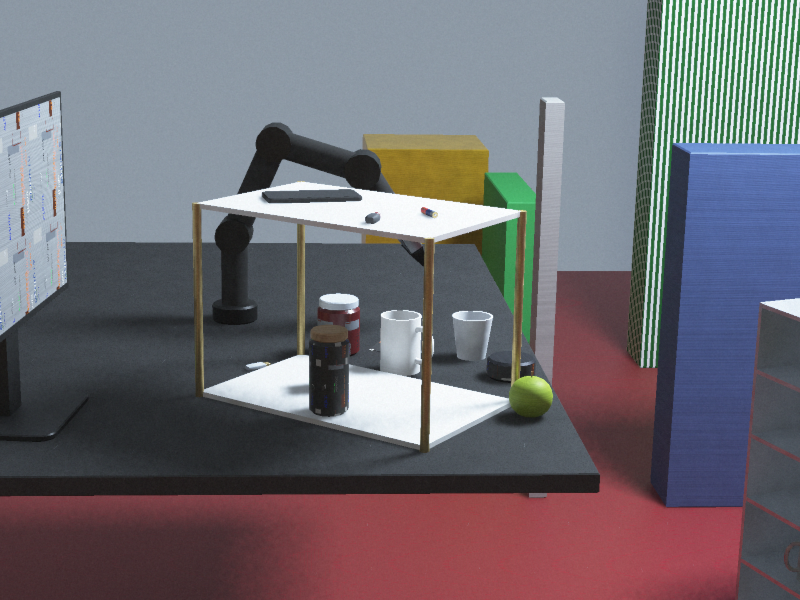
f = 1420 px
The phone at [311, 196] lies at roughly 2.30 metres from the camera.
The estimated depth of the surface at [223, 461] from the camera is 2.06 metres.
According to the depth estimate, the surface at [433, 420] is 2.22 metres from the camera.
